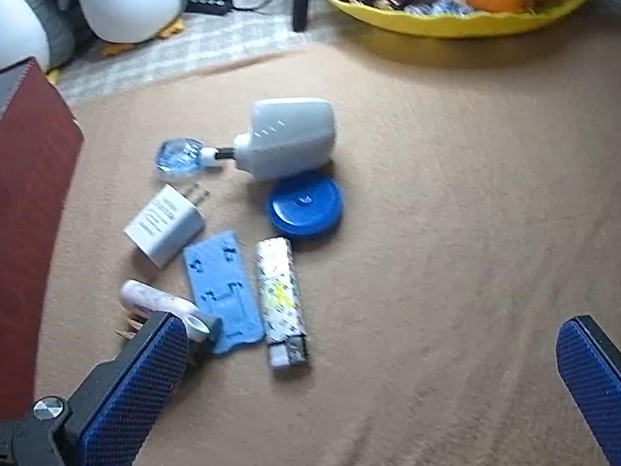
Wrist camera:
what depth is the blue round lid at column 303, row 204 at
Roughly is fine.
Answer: 29 cm
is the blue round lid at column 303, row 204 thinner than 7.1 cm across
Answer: yes
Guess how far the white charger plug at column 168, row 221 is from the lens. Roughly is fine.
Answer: 27 cm
